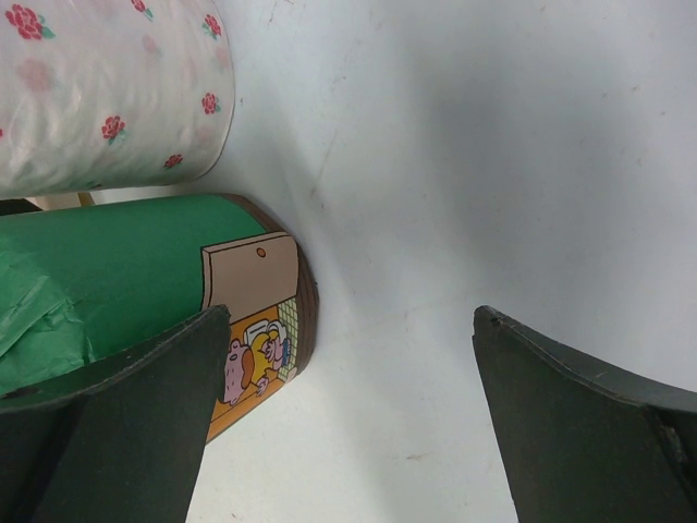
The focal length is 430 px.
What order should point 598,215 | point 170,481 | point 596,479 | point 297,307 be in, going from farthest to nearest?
point 297,307 > point 598,215 > point 170,481 > point 596,479

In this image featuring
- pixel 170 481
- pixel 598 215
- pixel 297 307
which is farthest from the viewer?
pixel 297 307

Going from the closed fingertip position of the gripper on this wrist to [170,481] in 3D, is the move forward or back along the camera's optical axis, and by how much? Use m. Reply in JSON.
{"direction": "back", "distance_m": 0.049}

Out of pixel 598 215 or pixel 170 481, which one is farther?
pixel 598 215

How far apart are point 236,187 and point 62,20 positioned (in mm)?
97

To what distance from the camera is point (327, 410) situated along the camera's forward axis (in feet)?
0.726

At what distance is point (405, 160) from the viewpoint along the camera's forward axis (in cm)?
16.9

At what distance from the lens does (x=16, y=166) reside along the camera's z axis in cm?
13.9

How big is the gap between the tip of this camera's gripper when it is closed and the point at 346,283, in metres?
0.048

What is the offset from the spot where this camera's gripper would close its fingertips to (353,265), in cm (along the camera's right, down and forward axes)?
(0.1, -1.6, 4.4)

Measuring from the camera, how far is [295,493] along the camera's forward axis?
24.9 centimetres

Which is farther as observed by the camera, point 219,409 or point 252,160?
point 252,160

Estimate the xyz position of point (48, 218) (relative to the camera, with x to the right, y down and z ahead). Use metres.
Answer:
(-0.099, -0.015, 0.136)

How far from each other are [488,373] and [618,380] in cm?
5.4

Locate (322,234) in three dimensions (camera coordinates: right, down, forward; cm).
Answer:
(-1.4, -1.4, 19.7)

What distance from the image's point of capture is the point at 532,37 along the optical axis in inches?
5.42

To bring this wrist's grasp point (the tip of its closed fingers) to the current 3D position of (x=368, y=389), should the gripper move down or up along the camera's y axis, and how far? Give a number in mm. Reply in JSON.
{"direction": "down", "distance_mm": 43}

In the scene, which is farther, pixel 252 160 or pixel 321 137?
pixel 252 160

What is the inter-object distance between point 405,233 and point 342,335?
0.061m

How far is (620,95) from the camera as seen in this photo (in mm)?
130

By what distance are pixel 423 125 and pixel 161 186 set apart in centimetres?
15.7

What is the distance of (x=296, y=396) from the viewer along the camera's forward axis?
23.0 cm

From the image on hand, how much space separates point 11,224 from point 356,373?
0.146 metres

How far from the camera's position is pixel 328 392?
21.8 cm

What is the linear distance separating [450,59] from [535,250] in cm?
7.5

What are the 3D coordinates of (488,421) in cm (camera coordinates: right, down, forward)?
(5.6, 6.6, 17.7)

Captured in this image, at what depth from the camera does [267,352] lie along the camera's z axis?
6.91 inches
